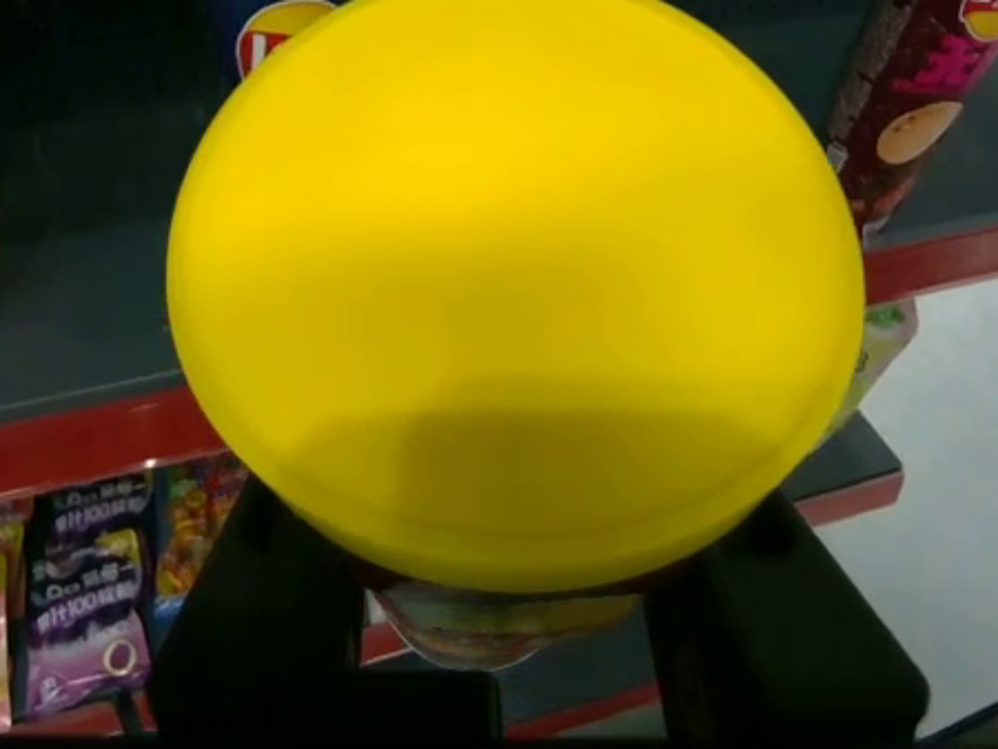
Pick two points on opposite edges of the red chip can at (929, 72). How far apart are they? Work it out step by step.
Real size ≈ 6.2 cm
Endpoints: (863, 32), (965, 95)
Size in the image = √((965 - 863)² + (95 - 32)²) = 120 px
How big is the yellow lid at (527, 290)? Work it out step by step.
Real size ≈ 5.8 cm
Endpoints: (283, 47), (746, 509)
Size in the image = √((746 - 283)² + (509 - 47)²) = 654 px
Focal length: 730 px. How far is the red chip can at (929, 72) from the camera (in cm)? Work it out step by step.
Depth = focal length × real size / size in the image = 730 × 6.2 / 120 = 37.7 cm
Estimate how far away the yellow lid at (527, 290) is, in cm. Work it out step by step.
Depth = focal length × real size / size in the image = 730 × 5.8 / 654 = 6.5 cm
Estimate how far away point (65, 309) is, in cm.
41.1
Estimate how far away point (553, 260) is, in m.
0.060
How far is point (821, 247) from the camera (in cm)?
6.1
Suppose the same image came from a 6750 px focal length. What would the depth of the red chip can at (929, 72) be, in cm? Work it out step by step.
Depth = focal length × real size / size in the image = 6750 × 6.2 / 120 = 348.8 cm
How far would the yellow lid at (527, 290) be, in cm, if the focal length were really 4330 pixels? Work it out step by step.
Depth = focal length × real size / size in the image = 4330 × 5.8 / 654 = 38.4 cm
